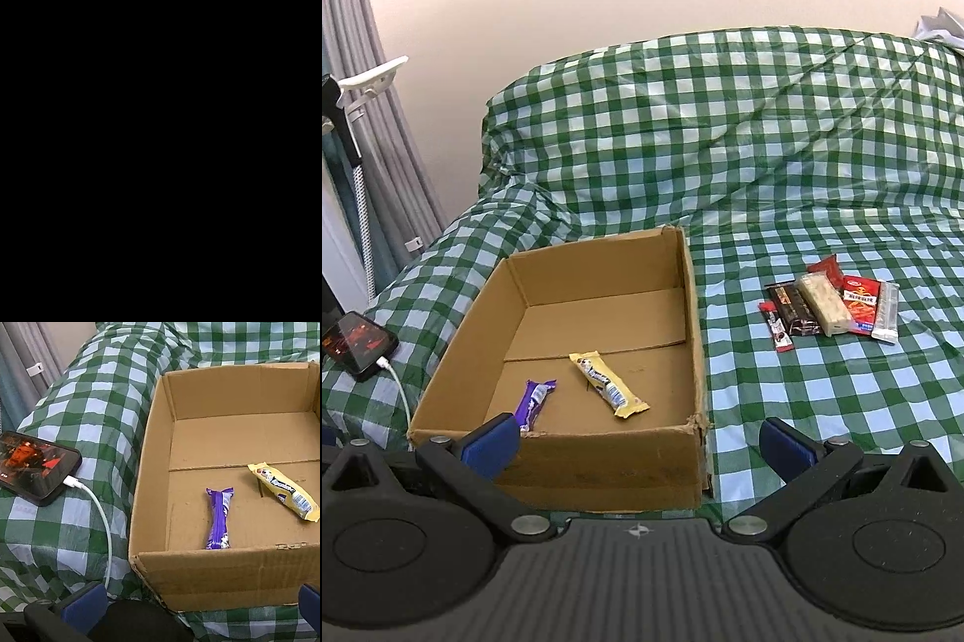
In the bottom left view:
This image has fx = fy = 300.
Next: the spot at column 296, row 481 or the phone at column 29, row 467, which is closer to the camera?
The phone at column 29, row 467, it seems.
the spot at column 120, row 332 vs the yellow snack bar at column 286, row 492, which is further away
The farther one is the spot at column 120, row 332.
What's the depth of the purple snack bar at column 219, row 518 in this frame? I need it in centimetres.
About 34.2 cm.
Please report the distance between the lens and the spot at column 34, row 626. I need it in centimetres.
7.8 cm or so.
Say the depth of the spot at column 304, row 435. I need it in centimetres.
That's 44.3 cm.
